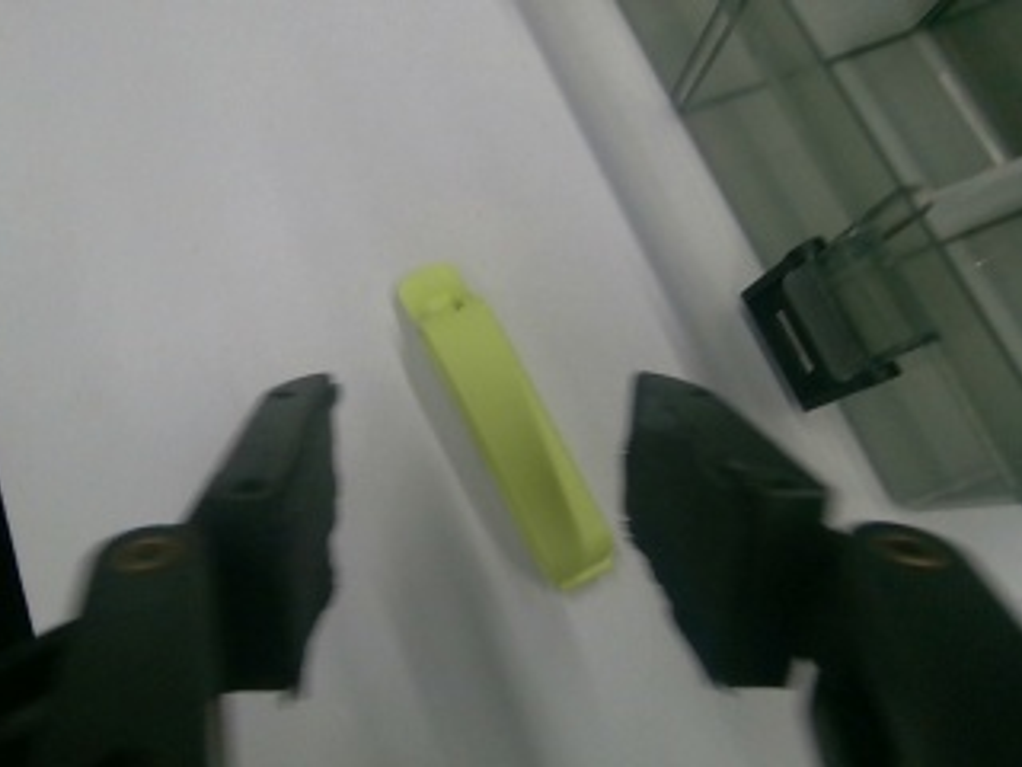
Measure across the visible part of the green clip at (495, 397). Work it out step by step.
Physical size ≈ 6.7 cm
Edge pixels: (427, 266), (589, 577)
Apparent size = √((589 - 427)² + (577 - 266)²) = 351 px
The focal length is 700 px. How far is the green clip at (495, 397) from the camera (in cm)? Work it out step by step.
Depth = focal length × physical size / apparent size = 700 × 6.7 / 351 = 13.4 cm
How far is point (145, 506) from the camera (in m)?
0.134
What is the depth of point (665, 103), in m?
0.156
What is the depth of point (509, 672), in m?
0.127
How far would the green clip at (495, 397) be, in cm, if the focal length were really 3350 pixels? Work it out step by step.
Depth = focal length × physical size / apparent size = 3350 × 6.7 / 351 = 63.9 cm
